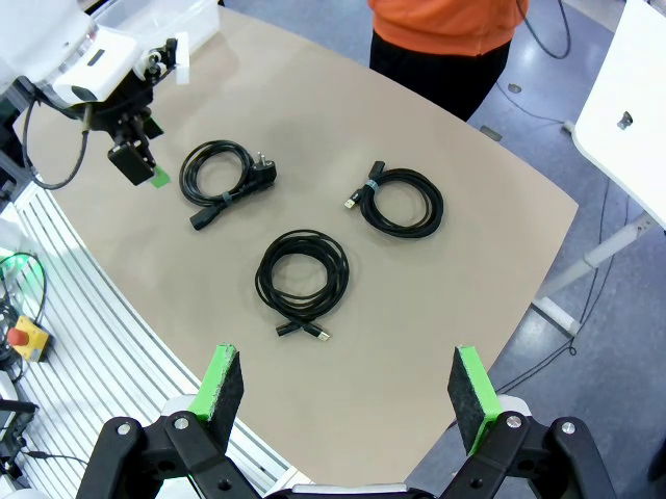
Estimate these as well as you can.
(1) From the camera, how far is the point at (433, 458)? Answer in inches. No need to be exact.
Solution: around 49 in
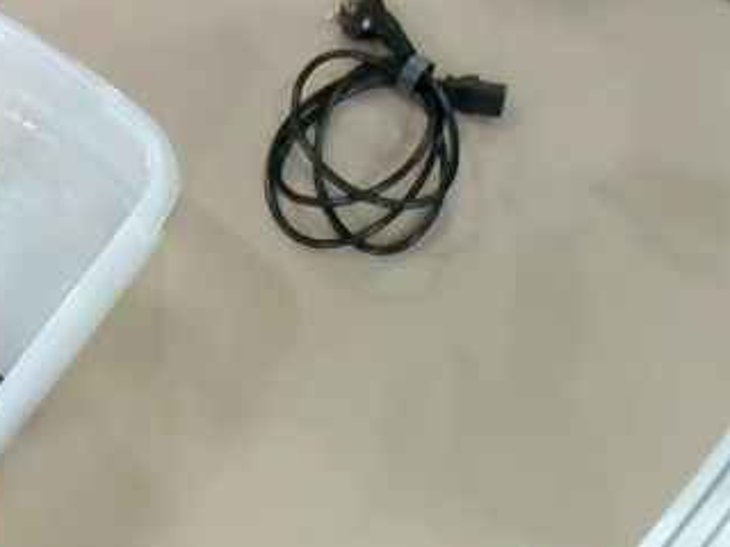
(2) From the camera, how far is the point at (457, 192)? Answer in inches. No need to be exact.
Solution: around 22 in
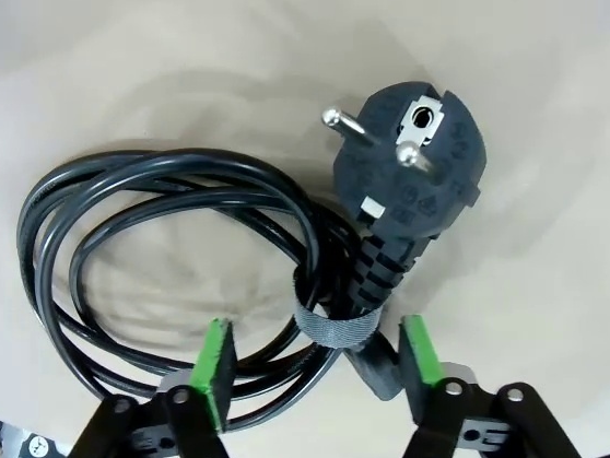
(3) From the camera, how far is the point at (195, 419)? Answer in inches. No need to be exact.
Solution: around 4 in
